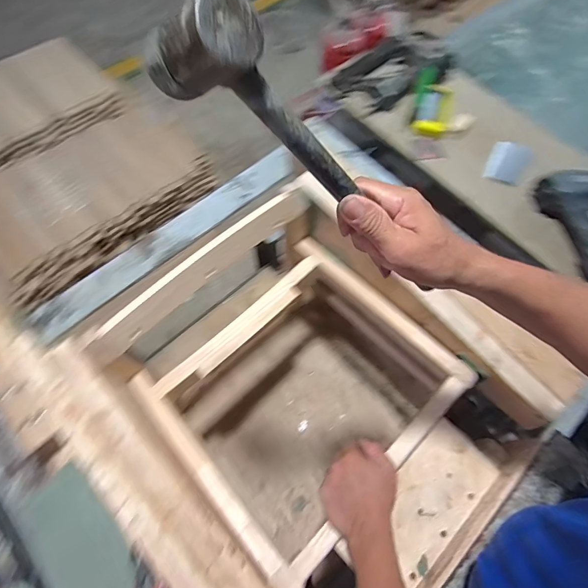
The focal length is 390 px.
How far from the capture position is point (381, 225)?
32.0 cm

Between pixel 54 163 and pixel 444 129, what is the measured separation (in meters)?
1.297

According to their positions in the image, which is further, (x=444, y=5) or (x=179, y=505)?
(x=444, y=5)

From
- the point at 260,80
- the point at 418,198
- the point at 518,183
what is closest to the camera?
the point at 260,80

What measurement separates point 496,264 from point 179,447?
1.736ft

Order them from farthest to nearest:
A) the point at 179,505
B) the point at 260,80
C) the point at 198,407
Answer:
the point at 198,407, the point at 179,505, the point at 260,80

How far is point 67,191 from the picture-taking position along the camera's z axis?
1.303m

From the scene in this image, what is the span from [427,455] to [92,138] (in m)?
1.528

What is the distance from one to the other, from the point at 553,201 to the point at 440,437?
457 millimetres

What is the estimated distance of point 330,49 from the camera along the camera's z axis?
4.448ft

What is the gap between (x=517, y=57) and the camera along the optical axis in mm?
1131

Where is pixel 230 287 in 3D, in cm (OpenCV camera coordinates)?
(-24.1, -2.8, 150.3)

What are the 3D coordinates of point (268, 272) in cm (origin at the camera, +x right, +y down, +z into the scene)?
(-7.9, -7.0, 123.1)

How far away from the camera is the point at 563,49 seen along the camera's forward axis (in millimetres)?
1115

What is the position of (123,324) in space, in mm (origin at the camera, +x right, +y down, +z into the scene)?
(-255, 46, 595)

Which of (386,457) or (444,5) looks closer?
(386,457)

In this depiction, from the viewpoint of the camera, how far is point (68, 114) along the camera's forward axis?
1471mm

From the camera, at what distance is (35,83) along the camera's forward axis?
1.451 m

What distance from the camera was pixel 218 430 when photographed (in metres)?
1.011

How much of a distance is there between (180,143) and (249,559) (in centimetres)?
138.2

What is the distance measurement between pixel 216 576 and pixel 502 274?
19.10 inches

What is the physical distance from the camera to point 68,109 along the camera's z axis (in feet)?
4.826
